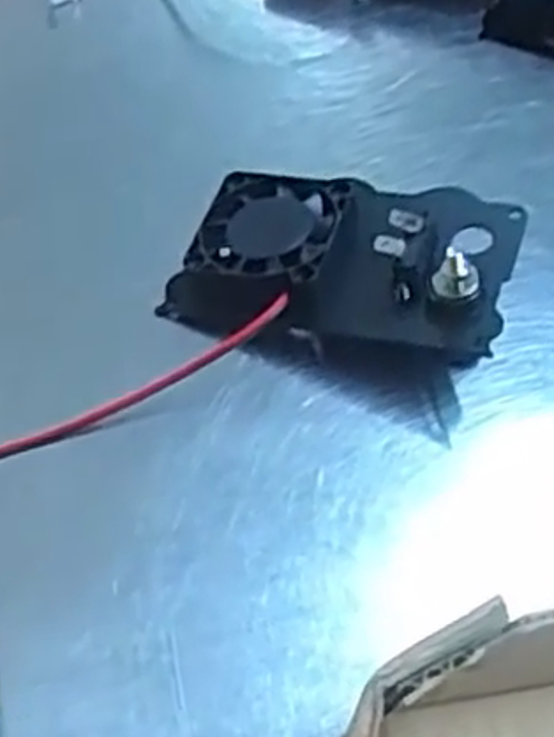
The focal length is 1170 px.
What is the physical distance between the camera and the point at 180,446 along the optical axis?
30.3 cm

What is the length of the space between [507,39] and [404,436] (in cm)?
15.4

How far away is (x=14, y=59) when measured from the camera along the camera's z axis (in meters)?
0.402

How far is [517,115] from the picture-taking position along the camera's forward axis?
0.375 metres

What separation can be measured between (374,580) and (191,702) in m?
0.054

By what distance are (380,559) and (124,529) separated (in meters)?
0.063

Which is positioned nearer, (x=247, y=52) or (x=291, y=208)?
(x=291, y=208)

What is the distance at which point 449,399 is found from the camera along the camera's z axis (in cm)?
31.0

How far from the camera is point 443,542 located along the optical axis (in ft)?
0.950

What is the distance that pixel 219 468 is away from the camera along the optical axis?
299mm

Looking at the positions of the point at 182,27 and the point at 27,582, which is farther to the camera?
the point at 182,27

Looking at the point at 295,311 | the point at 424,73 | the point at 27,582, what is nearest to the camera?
the point at 27,582

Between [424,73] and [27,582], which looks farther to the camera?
[424,73]

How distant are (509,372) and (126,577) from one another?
0.116m

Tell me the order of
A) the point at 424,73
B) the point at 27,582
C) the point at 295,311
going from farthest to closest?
the point at 424,73 > the point at 295,311 > the point at 27,582

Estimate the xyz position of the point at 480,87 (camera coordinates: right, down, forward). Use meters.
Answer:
(0.067, -0.092, 0.384)

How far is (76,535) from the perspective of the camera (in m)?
0.286

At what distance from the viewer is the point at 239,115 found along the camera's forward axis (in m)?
0.412

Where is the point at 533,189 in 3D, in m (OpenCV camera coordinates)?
(0.080, -0.056, 0.366)

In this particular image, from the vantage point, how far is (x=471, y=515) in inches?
11.54

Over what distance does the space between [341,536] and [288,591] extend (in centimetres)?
2.0

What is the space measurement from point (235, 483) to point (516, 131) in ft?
0.514

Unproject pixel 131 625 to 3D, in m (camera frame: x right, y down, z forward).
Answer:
(-0.034, 0.060, 0.272)
